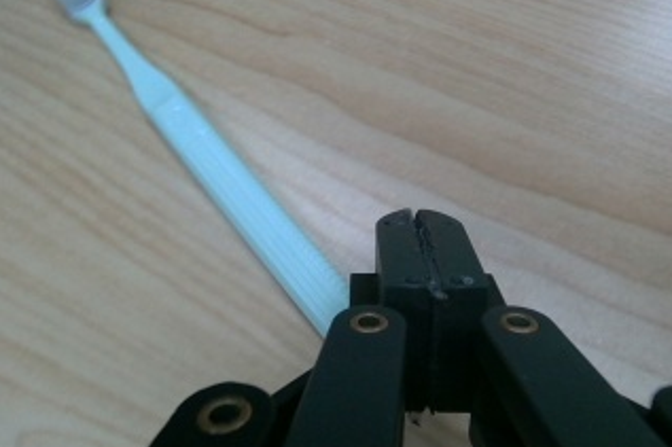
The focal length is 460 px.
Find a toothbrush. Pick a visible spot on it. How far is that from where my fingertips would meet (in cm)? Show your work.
Where the fingertips would meet: pixel (415, 251), depth ≈ 11.2 cm
Toothbrush: pixel (299, 267), depth ≈ 11.5 cm
Forward = object depth - fingertip depth = 11.5 - 11.2 = 0.3 cm
Right of the fingertips ≈ -2.8 cm
Down from the fingertips ≈ 0.4 cm
Total distance = √(forward² + right² + down²) = √(0.3² + (-2.8)² + 0.4²) = 2.8 cm
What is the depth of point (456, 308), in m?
0.076
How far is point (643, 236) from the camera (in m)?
0.113
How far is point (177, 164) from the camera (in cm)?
13.2
